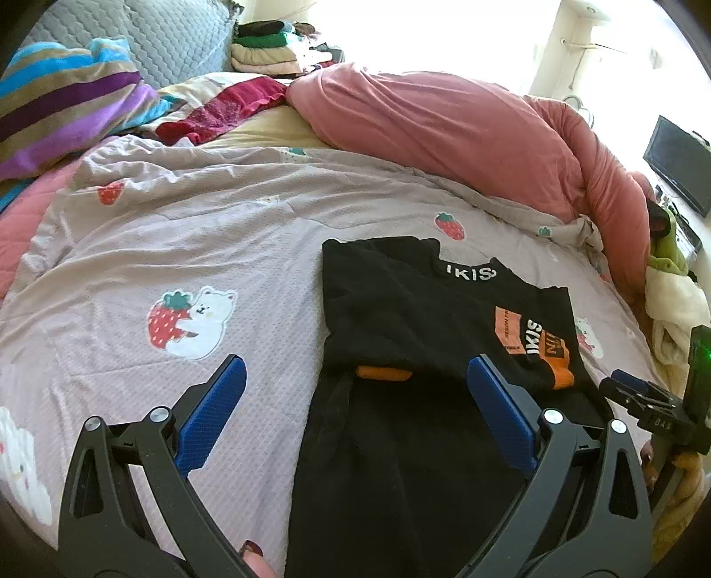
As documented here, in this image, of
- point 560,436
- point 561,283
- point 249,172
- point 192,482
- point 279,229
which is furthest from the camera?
point 561,283

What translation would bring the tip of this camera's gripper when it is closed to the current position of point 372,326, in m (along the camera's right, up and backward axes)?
(0.015, -0.003, -0.108)

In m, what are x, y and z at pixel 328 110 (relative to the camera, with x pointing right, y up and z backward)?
(-0.060, 0.391, -0.529)

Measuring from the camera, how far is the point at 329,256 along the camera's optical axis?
0.300m

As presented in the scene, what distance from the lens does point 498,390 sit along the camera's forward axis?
8.4 cm

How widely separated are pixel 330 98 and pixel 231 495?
69.4 cm

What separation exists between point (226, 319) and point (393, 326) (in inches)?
6.27

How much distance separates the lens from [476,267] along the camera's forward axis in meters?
0.375

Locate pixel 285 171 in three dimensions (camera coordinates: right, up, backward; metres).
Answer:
(-0.113, 0.182, -0.409)

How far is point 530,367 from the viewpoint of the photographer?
25.8 centimetres

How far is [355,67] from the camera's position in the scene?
54.4 cm

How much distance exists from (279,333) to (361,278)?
98 mm

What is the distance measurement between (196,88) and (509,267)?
3.167 feet

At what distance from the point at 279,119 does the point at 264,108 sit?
0.124 m

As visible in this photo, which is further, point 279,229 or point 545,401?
point 279,229

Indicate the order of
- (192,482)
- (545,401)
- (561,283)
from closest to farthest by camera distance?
(192,482) < (545,401) < (561,283)

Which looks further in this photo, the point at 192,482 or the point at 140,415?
the point at 140,415

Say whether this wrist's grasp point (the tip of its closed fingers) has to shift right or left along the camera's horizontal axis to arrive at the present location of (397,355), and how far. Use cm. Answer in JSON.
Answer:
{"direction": "right", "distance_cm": 3.6}

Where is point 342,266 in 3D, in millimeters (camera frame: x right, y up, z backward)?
(-13, 19, -289)

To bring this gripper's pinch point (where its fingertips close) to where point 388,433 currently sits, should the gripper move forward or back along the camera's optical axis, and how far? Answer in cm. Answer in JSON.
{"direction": "forward", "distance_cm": 5.8}

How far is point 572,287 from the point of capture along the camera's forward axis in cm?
43.4

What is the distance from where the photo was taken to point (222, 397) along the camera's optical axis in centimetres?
8.9

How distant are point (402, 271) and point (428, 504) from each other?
23.3 centimetres

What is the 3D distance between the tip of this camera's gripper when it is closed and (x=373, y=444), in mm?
97

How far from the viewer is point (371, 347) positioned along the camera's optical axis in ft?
0.728

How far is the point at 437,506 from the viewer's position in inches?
5.78

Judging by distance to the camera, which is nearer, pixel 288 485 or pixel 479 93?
pixel 288 485
